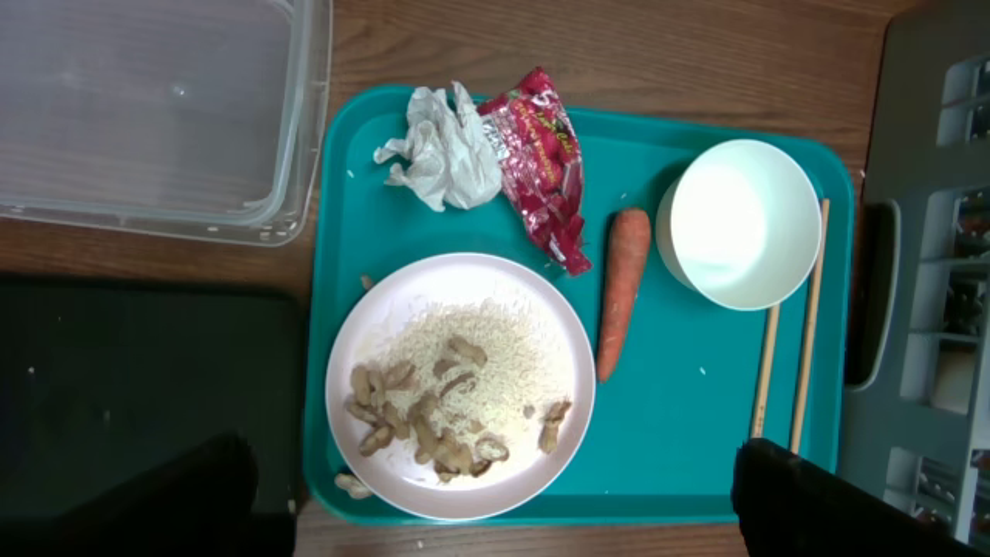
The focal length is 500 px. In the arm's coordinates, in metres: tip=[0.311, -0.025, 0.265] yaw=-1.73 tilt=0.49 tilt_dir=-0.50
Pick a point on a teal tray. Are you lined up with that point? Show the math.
Teal tray: at (669, 404)
Going straight down, the gripper lands at: (430, 330)
Error right in the picture ~ 0.187 m
Error up in the picture ~ -0.060 m
Picture right, in the arm's axes = (cos(yaw), sin(yaw)) = (cos(-1.73), sin(-1.73)) = (-0.159, -0.987)
Picture up, in the arm's axes = (-sin(yaw), cos(yaw)) = (0.987, -0.159)
Move = error right * picture right + error up * picture up = 0.187 * (-0.159, -0.987) + (-0.060) * (0.987, -0.159) = (-0.089, -0.175) m
New position = tip + move = (0.311, -0.025) + (-0.089, -0.175) = (0.222, -0.200) m
Length of the move = sqrt((-0.089)**2 + (-0.175)**2) = 0.196 m
Lined up (within 0.02 m)? 0.196 >= 0.02, so no
